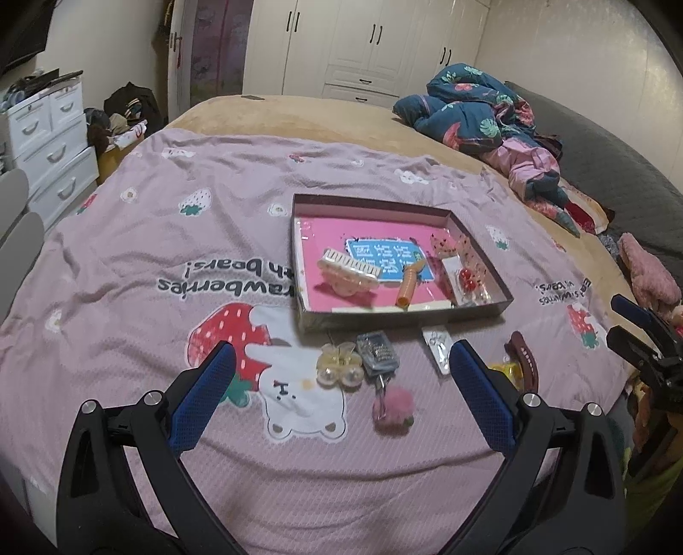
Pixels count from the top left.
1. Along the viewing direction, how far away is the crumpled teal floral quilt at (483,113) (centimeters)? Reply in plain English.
That's 96.0 centimeters.
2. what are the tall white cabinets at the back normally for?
Storing clothes and household items
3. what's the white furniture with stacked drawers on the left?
It's a white chest of drawers with clutter on top.
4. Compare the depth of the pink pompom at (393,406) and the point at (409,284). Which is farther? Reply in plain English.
The more distant is the point at (409,284).
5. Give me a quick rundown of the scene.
A bedroom seen from above a bed, with a shallow open box and several small accessories lying on a pinkish printed sheet. A crumpled floral quilt sits toward the back right, with white cabinets behind the bed. Dark gripper fingers with blue pads show at the bottom, and another gripper is visible at the right edge.
